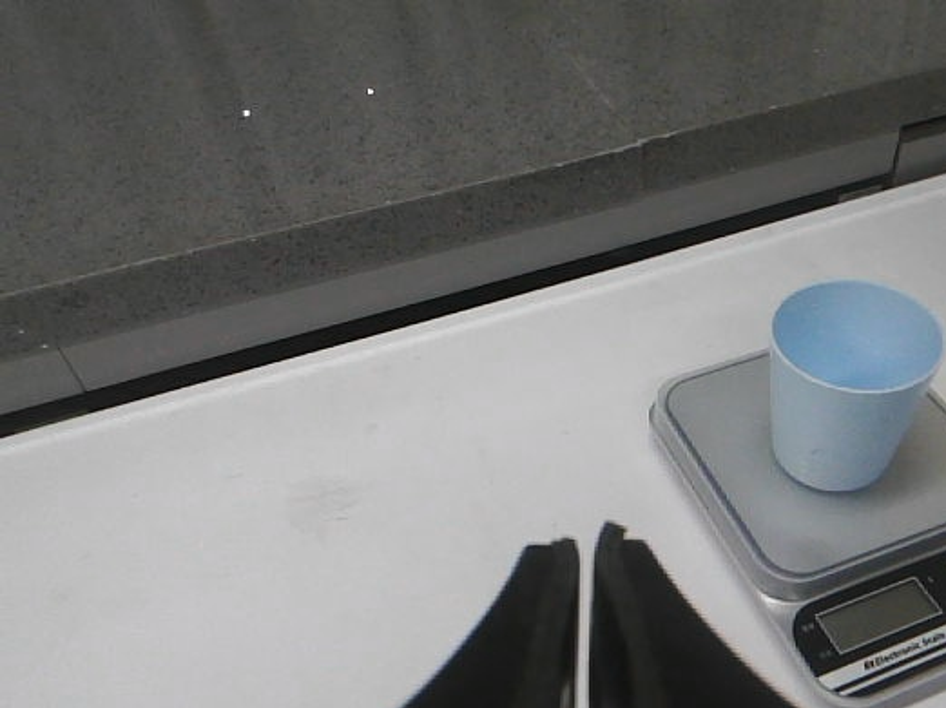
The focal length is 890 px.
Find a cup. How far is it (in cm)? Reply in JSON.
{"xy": [856, 354], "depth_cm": 43.4}
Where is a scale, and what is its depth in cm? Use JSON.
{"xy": [903, 583], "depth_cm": 41.7}
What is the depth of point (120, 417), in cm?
54.7
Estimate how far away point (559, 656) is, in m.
0.089
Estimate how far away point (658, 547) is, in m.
0.463
